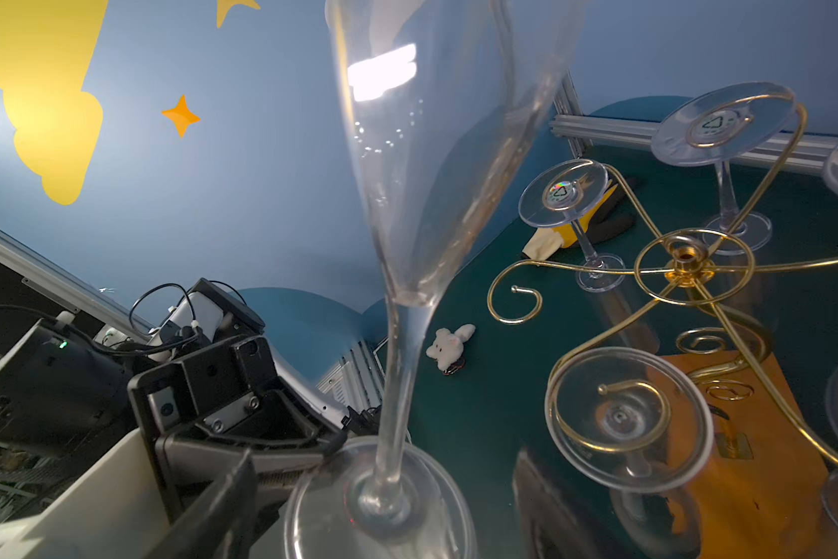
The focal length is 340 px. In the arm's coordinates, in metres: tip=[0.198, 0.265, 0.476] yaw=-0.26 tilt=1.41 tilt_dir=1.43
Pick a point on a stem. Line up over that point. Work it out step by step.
Stem: at (386, 456)
Going straight down, the gripper lands at: (422, 500)
Gap right in the picture ≈ -0.005 m
Gap up in the picture ≈ 0.009 m
Picture right, in the arm's axes = (cos(yaw), sin(yaw)) = (cos(-0.26), sin(-0.26)) = (0.966, -0.257)
Picture up, in the arm's axes = (-sin(yaw), cos(yaw)) = (0.257, 0.966)
Move = gap right × picture right + gap up × picture up = -0.005 × (0.966, -0.257) + 0.009 × (0.257, 0.966) = (-0.003, 0.010) m
Goal = tip + move = (0.198, 0.265) + (-0.003, 0.010) = (0.195, 0.275) m
Distance to move = √((-0.003)² + 0.010²) = 0.010 m
Already lined up (within 0.02 m)? 0.010 < 0.02, so yes
